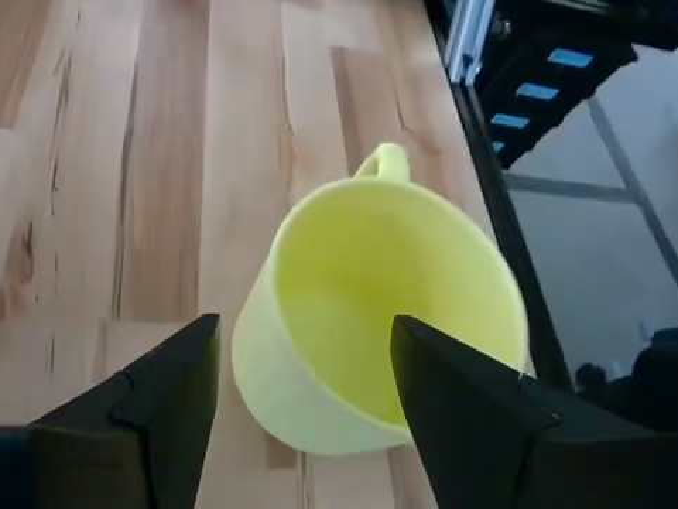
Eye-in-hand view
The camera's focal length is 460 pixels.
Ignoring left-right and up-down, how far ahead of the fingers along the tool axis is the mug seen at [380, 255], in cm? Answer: 7.3
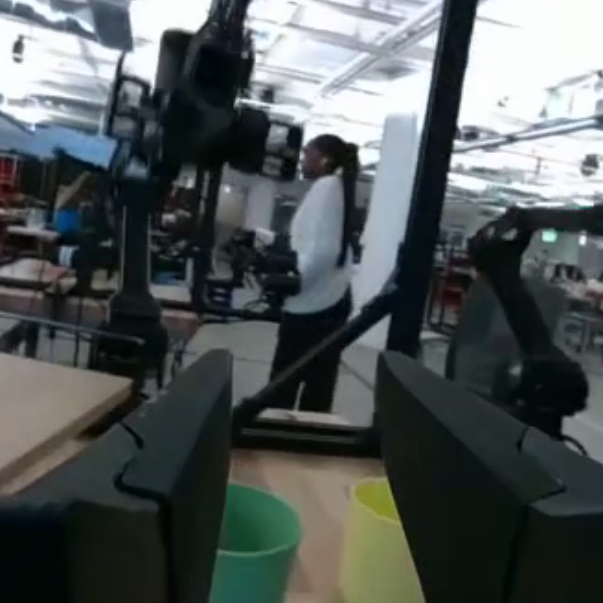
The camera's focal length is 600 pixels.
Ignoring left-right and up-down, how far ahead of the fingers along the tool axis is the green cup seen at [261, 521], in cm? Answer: 19.5
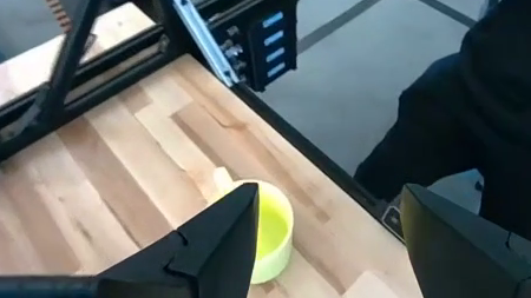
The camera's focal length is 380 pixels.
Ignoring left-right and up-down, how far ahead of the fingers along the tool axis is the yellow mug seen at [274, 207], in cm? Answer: 24.2
